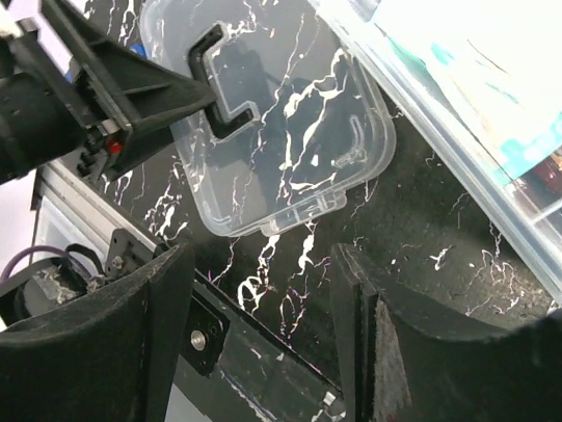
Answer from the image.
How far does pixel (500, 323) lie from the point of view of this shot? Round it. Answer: About 25 centimetres
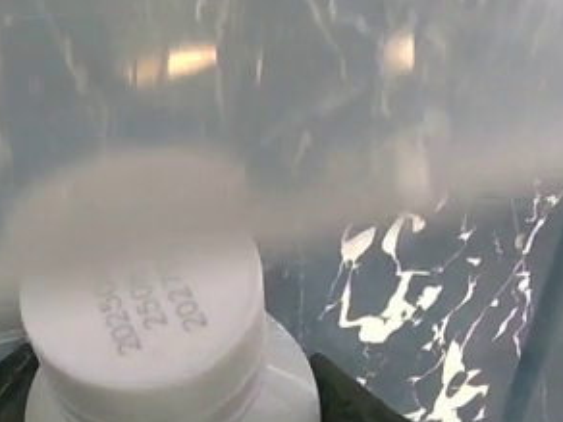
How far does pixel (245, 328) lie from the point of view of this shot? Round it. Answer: About 9 centimetres
